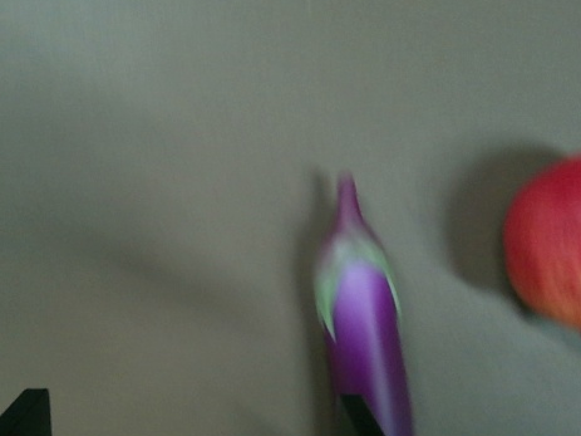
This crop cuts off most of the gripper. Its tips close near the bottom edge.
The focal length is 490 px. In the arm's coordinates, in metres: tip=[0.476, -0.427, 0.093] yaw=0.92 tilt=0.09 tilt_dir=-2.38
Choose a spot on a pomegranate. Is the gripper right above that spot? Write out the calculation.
Pomegranate: pixel (571, 245)
Going straight down, the gripper lands at: (221, 339)
Gap right in the picture ≈ 0.144 m
Gap up in the picture ≈ 0.054 m
Picture right, in the arm's axes = (cos(yaw), sin(yaw)) = (cos(0.92), sin(0.92)) = (0.606, 0.796)
Picture up, in the arm's axes = (-sin(yaw), cos(yaw)) = (-0.796, 0.606)
Move = gap right · picture right + gap up · picture up = 0.144 · (0.606, 0.796) + 0.054 · (-0.796, 0.606) = (0.044, 0.147) m
New position = tip + move = (0.476, -0.427) + (0.044, 0.147) = (0.520, -0.280) m
Length of the move = √(0.044² + 0.147²) = 0.153 m
Lined up (within 0.02 m)? 0.153 ≥ 0.02, so no
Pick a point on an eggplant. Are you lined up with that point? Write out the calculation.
Eggplant: pixel (365, 334)
Going straight down, the gripper lands at: (221, 339)
Gap right in the picture ≈ 0.069 m
Gap up in the picture ≈ 0.012 m
Picture right, in the arm's axes = (cos(yaw), sin(yaw)) = (cos(0.92), sin(0.92)) = (0.606, 0.796)
Picture up, in the arm's axes = (-sin(yaw), cos(yaw)) = (-0.796, 0.606)
Move = gap right · picture right + gap up · picture up = 0.069 · (0.606, 0.796) + 0.012 · (-0.796, 0.606) = (0.032, 0.062) m
New position = tip + move = (0.476, -0.427) + (0.032, 0.062) = (0.508, -0.365) m
Length of the move = √(0.032² + 0.062²) = 0.070 m
Lined up (within 0.02 m)? 0.070 ≥ 0.02, so no
